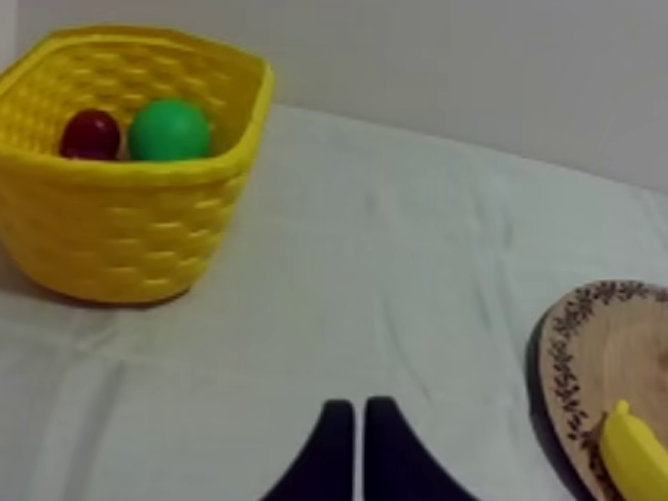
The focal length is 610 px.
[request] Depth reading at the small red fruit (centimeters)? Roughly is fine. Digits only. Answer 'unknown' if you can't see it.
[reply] 46
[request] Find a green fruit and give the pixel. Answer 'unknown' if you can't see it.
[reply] [167, 129]
